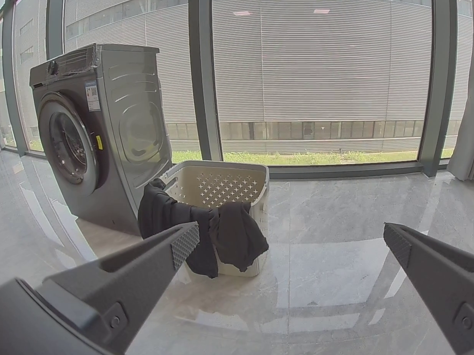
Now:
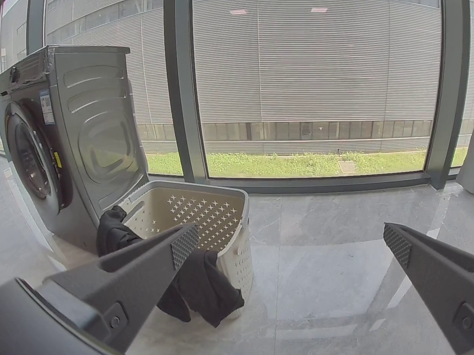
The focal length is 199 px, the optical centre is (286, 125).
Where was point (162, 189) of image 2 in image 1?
[193, 167]
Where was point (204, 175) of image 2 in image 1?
[220, 162]
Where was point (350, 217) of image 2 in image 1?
[351, 198]
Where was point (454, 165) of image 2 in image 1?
[444, 157]
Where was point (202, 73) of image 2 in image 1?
[221, 71]
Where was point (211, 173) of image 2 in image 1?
[226, 162]
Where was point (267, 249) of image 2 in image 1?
[279, 222]
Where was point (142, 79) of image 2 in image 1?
[165, 76]
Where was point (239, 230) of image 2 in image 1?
[264, 190]
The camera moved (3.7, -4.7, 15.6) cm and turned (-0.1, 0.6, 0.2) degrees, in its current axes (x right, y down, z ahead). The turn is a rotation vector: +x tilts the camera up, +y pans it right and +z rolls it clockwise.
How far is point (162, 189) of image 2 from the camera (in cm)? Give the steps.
Match in image 1: (193, 167)
Lens distortion: too large to triangulate
Depth ≈ 59.2 cm
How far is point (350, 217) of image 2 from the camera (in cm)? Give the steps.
Match in image 1: (351, 198)
Lens distortion: too large to triangulate
Depth ≈ 89.8 cm
